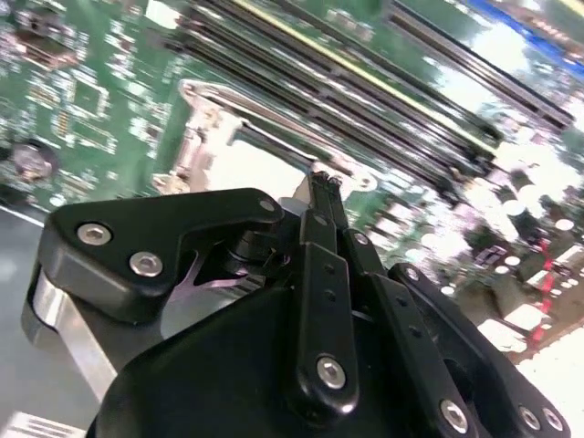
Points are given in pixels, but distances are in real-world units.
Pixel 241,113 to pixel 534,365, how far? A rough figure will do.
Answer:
About 19 cm.
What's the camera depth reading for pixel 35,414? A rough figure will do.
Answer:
About 15 cm.
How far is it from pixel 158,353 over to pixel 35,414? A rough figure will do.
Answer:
About 14 cm.
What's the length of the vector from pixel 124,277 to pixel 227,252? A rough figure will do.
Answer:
About 4 cm.
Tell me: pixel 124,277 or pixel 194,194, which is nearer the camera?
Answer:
Pixel 124,277.
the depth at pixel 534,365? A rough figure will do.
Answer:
About 18 cm.
